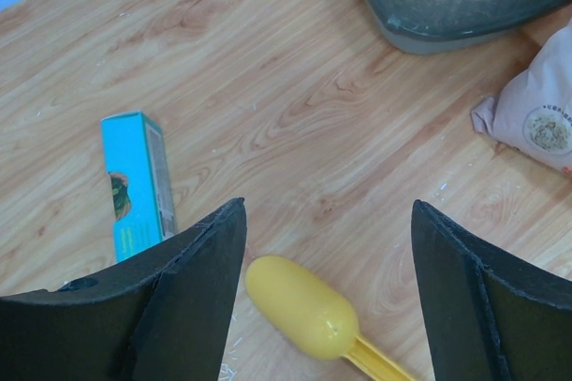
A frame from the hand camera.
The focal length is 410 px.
- Compared with the yellow scoop at pixel (308, 311), does the barcode label at pixel (162, 189) have more room between it and the photo's bottom edge?
- yes
- Suppose a tracker confused the two and placed the barcode label at pixel (162, 189) at the yellow scoop at pixel (308, 311)'s location. In the image, is its error toward the left or right?
- right
- If the yellow scoop at pixel (308, 311) were pulled directly toward the barcode label at pixel (162, 189), would it move to the left or right in the image?
- left
